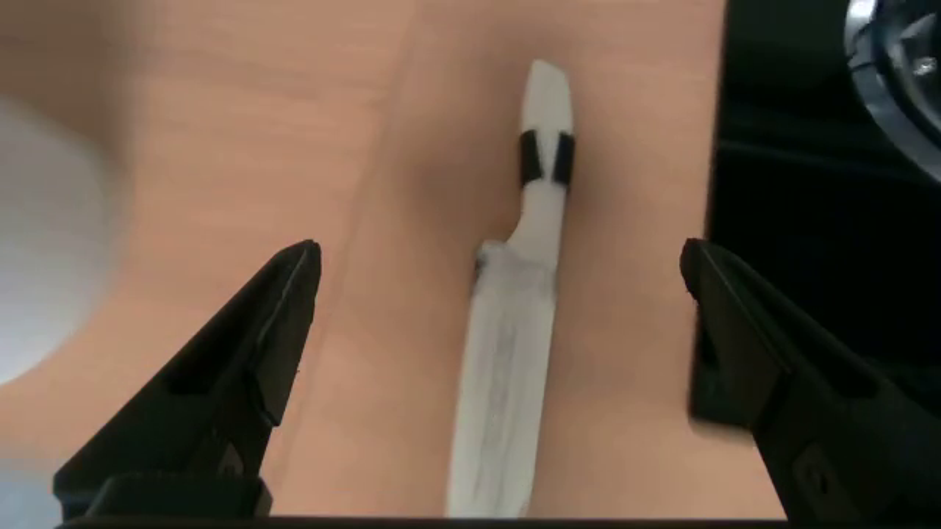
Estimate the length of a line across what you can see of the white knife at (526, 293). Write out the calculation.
Actual size ~ 4.4 cm
Edges: (475, 286), (555, 297)
Size in the image = sqrt((555 - 475)**2 + (297 - 286)**2) = 81 px
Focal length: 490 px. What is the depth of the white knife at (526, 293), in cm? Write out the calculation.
Distance = focal length * actual size / size in the image = 490 * 4.4 / 81 = 26.6 cm
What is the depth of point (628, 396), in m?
0.261
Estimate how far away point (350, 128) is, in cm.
31.4
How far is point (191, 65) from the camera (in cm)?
33.1
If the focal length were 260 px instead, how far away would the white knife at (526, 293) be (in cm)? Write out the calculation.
Distance = focal length * actual size / size in the image = 260 * 4.4 / 81 = 14.1 cm
